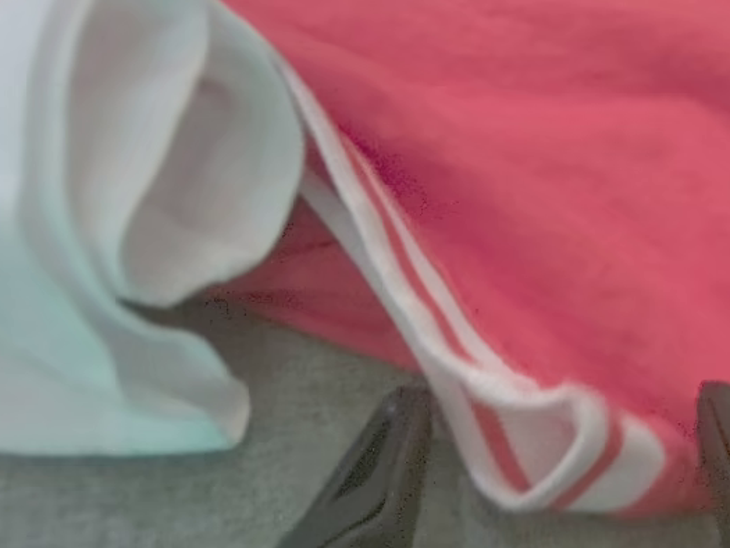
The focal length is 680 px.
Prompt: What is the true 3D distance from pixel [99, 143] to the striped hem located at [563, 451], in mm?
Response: Roughly 66 mm.

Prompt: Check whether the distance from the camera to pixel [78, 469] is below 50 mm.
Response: No.

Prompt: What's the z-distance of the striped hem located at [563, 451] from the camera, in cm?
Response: Roughly 8.8 cm.

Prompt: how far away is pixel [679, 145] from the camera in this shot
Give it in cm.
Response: Roughly 12.6 cm.

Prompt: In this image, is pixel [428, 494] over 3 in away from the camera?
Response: Yes.

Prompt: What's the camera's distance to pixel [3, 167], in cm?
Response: Roughly 8.0 cm.

